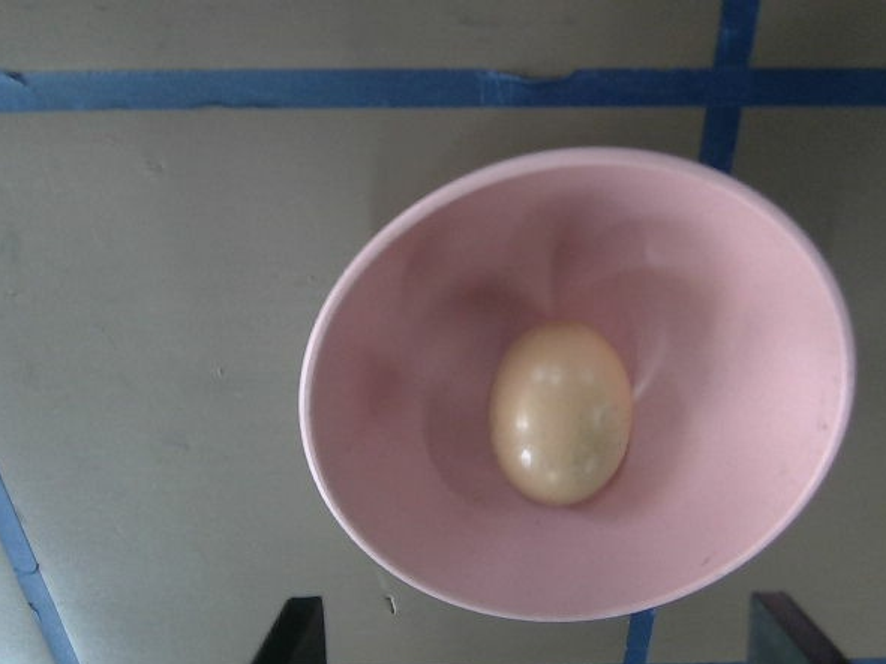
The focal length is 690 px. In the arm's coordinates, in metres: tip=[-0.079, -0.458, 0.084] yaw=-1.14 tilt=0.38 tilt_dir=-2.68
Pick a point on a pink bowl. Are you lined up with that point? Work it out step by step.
Pink bowl: pixel (386, 375)
Where the gripper would land: (517, 481)
Offset right in the image ≈ -0.038 m
Offset up in the image ≈ 0.030 m
Image right, in the arm's axes = (cos(yaw), sin(yaw)) = (cos(-1.14), sin(-1.14)) = (0.418, -0.909)
Image up, in the arm's axes = (-sin(yaw), cos(yaw)) = (0.909, 0.418)
Move = offset right × image right + offset up × image up = -0.038 × (0.418, -0.909) + 0.030 × (0.909, 0.418) = (0.011, 0.047) m
Goal = tip + move = (-0.079, -0.458) + (0.011, 0.047) = (-0.068, -0.411) m
Distance to move = √(0.011² + 0.047²) = 0.048 m
Lined up (within 0.02 m)? 0.048 ≥ 0.02, so no
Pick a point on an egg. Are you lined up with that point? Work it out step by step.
Egg: pixel (561, 412)
Where the gripper would land: (517, 481)
Offset right in the image ≈ 0.012 m
Offset up in the image ≈ 0.023 m
Image right, in the arm's axes = (cos(yaw), sin(yaw)) = (cos(-1.14), sin(-1.14)) = (0.418, -0.909)
Image up, in the arm's axes = (-sin(yaw), cos(yaw)) = (0.909, 0.418)
Move = offset right × image right + offset up × image up = 0.012 × (0.418, -0.909) + 0.023 × (0.909, 0.418) = (0.026, -0.001) m
Goal = tip + move = (-0.079, -0.458) + (0.026, -0.001) = (-0.053, -0.459) m
Distance to move = √(0.026² + (-0.001)²) = 0.026 m
Lined up (within 0.02 m)? 0.026 ≥ 0.02, so no
